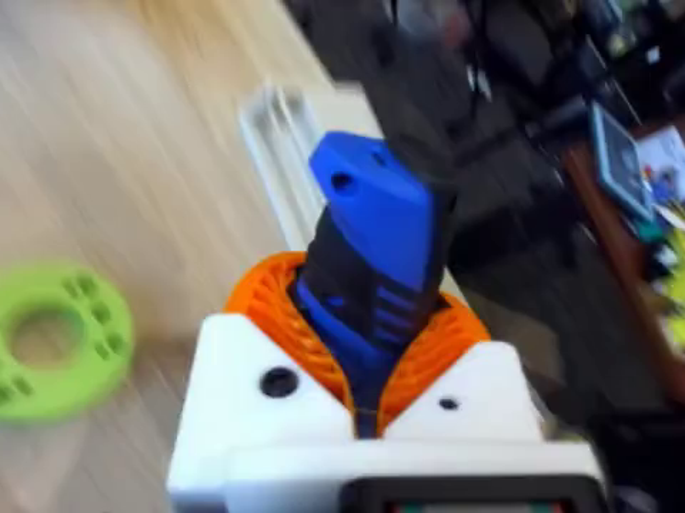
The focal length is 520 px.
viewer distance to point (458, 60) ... 2.827 m
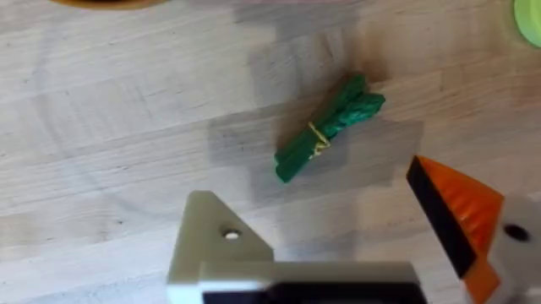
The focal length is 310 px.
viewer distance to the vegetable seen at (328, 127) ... 0.234 m
